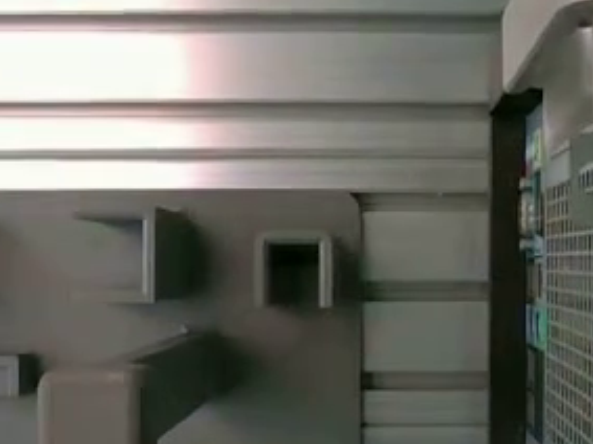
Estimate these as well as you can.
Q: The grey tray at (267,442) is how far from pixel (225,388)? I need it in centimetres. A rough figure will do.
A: 3 cm
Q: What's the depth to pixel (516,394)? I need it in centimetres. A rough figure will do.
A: 34 cm
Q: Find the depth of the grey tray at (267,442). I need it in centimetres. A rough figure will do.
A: 36 cm
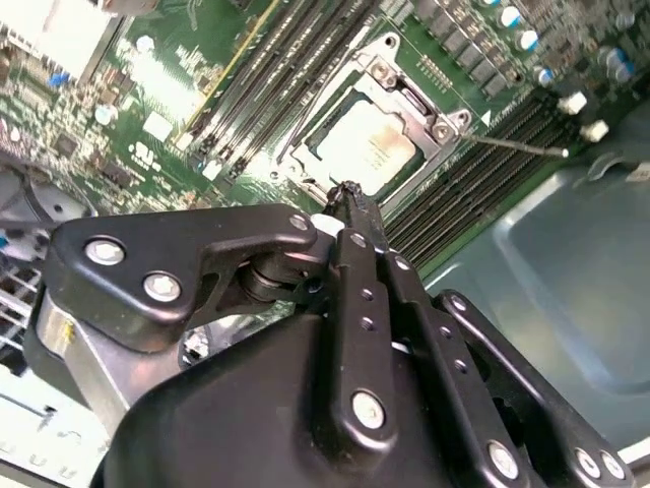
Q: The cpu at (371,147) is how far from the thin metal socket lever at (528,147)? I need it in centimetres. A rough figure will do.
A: 9 cm
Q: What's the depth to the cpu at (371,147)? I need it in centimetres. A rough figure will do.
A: 22 cm
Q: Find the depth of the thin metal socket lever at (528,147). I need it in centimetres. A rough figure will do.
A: 22 cm
